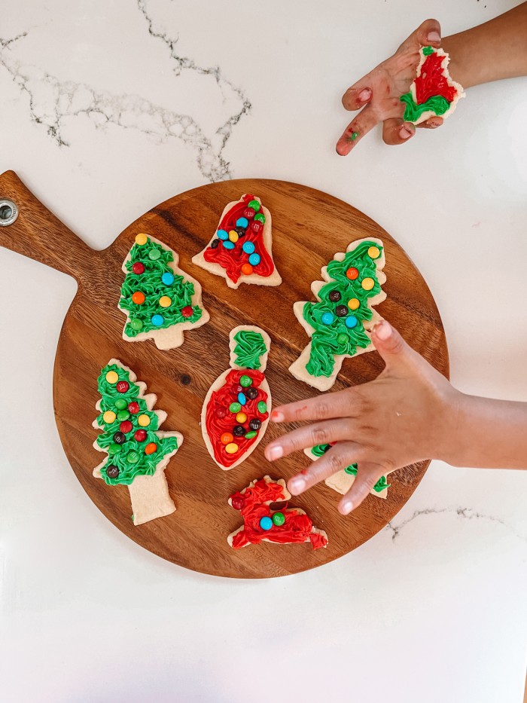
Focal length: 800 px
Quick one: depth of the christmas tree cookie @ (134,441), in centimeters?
57.9 cm
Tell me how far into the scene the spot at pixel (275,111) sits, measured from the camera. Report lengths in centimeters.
60.8 cm
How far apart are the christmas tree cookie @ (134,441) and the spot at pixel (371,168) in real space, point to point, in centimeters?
27.1 cm
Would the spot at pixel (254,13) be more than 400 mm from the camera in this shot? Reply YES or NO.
YES
